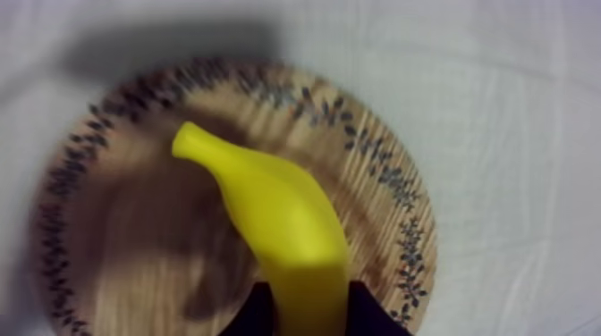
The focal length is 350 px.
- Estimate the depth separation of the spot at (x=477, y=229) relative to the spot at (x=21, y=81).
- I'd say 9.4 cm.
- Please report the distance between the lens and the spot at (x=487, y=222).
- 29.6 cm from the camera.
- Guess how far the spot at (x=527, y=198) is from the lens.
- It's 30.3 cm away.
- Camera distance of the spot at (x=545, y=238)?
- 32.0 cm, roughly.
